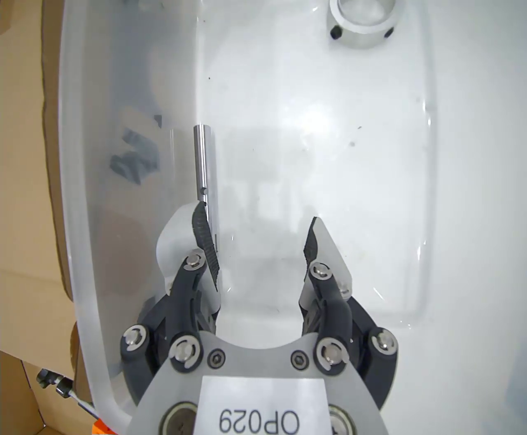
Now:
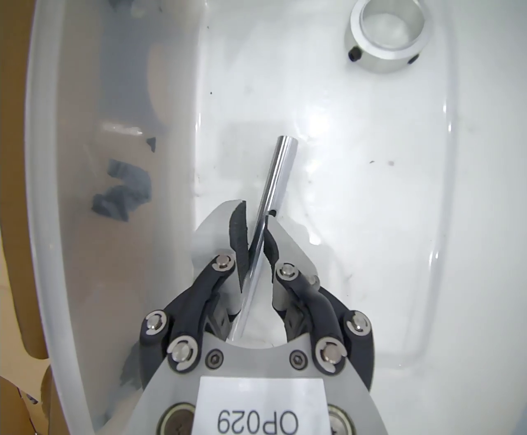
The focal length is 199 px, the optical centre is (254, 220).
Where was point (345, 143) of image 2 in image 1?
[332, 114]
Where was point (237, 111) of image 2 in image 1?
[233, 94]
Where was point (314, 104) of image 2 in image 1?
[301, 81]
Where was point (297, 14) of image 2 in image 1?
[282, 4]
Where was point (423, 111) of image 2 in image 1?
[402, 80]
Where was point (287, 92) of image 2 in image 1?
[277, 73]
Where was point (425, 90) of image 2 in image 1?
[404, 60]
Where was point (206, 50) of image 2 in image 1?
[203, 42]
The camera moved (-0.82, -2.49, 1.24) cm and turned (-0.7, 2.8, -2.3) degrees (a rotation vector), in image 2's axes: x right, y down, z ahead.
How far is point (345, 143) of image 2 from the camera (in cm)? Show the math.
In image 1: (332, 114)
Lens distortion: small
Without the rotation = (332, 114) rotated by (0.7, -2.8, 2.3) degrees = (326, 116)
Parallax in y = 116 - 143 = -27 px
Pixels from centre = 116 - 220 = -104 px
Depth = (focal length × move down - pixels from centre × move ahead) / parallax = (199 × (-2.49) - (-104) × 1.24) / (-27) = (-495.51 - (-128.96)) / (-27) = -366.55 / (-27) = 13.6 cm
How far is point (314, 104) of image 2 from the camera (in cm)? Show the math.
In image 1: (301, 81)
Lens distortion: small
Without the rotation = (301, 81) rotated by (0.7, -2.8, 2.3) degrees = (297, 81)
Parallax in y = 81 - 104 = -23 px
Pixels from centre = 81 - 220 = -139 px
Depth = (focal length × move down - pixels from centre × move ahead) / parallax = (199 × (-2.49) - (-139) × 1.24) / (-23) = (-495.51 - (-172.36)) / (-23) = -323.15 / (-23) = 14.0 cm
